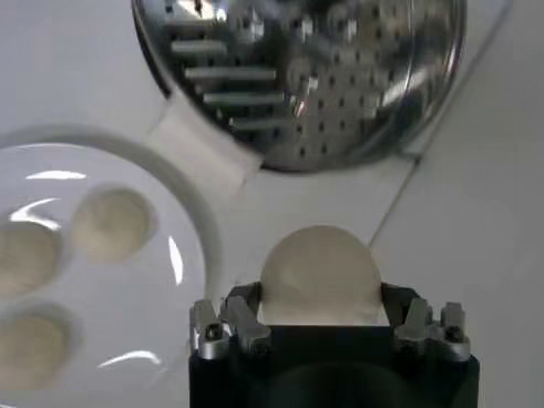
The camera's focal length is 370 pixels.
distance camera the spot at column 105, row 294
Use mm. approximately 475mm
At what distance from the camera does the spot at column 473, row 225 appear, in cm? approximately 64.2cm
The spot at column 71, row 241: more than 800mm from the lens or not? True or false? false
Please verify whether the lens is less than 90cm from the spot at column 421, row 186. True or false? true
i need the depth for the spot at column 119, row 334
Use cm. approximately 48.5cm
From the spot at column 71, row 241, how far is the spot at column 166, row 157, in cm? approximately 15.0cm
